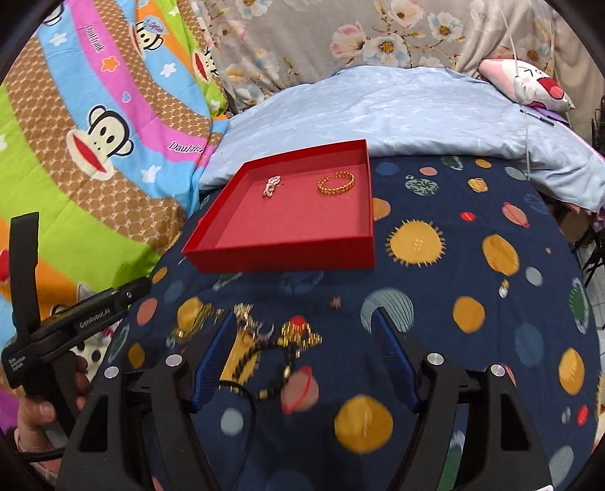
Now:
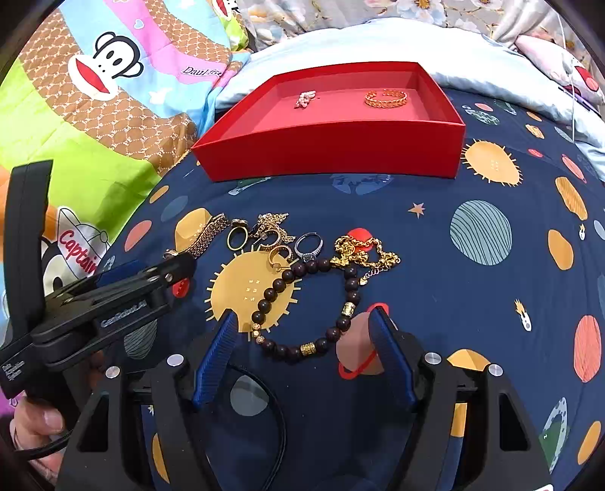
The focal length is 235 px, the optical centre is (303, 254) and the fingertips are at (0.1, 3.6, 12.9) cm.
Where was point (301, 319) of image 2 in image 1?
[260, 380]
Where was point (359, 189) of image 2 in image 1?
[297, 290]
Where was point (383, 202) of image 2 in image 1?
[313, 298]
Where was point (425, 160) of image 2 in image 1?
[346, 261]
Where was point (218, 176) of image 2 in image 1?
[204, 269]
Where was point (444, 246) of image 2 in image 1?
[354, 328]
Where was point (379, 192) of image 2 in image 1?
[311, 291]
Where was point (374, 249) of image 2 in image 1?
[306, 333]
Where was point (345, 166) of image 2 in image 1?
[290, 268]
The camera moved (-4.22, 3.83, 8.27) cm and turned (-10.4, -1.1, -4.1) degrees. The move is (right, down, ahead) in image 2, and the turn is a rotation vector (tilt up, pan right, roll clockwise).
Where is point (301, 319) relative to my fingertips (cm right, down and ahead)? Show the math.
Match in image 1: (260, 380)
Lens distortion: too large to triangulate
Depth by eye ≈ 13.1 cm
Right of the camera ≈ -0.1 cm
Down from the camera ≈ 3.8 cm
Offset = (right, down, depth) - fingertips = (-0.1, 3.8, 13.1) - (0.1, 3.6, 12.9) = (-0.2, 0.2, 0.2) cm
Would closing now pinch that exact spot? yes
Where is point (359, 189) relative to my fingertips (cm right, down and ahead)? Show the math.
Match in image 1: (297, 290)
Lens distortion: small
Without the rotation = (297, 290) rotated by (10.4, 1.1, 4.1) degrees = (301, 247)
Disparity in x = 301 - 359 = -58 px
Pixels from centre = 301 - 303 = -2 px
Depth = (focal length * move right - pixels from centre * move ahead) / disparity = (235 * (-4.22) - (-2) * 8.27) / (-58) = (-991.7 - (-16.54)) / (-58) = -975.16 / (-58) = 16.8 cm
Right of the camera ≈ 4.2 cm
Down from the camera ≈ -4.8 cm
Offset = (right, down, depth) - fingertips = (4.2, -4.8, 16.8) - (0.1, 3.6, 12.9) = (4.1, -8.4, 3.9) cm
Would closing now pinch that exact spot? no
